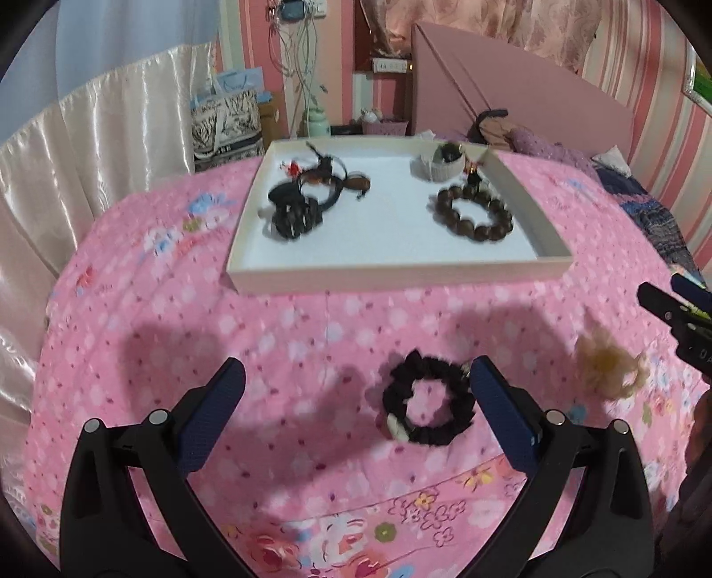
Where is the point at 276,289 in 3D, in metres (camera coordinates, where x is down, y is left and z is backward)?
(0.004, 0.066, -0.220)

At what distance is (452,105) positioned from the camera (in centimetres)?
94.5

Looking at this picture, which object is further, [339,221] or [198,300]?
[339,221]

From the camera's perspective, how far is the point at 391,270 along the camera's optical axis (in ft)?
0.687

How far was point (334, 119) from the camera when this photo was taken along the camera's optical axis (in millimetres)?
1061

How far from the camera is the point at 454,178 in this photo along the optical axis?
345mm

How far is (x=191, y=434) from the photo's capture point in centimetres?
6.1

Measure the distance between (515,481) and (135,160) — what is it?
0.767m

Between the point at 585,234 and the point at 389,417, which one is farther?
the point at 585,234

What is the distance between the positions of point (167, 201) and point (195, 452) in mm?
375

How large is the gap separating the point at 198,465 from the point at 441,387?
0.164 meters

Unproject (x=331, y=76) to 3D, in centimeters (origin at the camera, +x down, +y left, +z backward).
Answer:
(-86.2, 10.1, -89.8)

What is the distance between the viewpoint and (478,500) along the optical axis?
0.125 metres

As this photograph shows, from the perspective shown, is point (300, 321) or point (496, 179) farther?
point (496, 179)

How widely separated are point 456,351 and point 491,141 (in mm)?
1118

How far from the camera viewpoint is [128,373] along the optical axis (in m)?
0.164

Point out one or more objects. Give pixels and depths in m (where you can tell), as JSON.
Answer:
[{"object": "fuzzy tan scrunchie", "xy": [612, 365]}, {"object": "white shallow tray", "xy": [396, 278], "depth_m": 0.220}, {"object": "white band", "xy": [438, 169]}, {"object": "black scrunchie", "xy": [427, 403], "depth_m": 0.174}, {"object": "brown bead bracelet", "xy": [474, 211]}]

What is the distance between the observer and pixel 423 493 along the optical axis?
0.437 feet
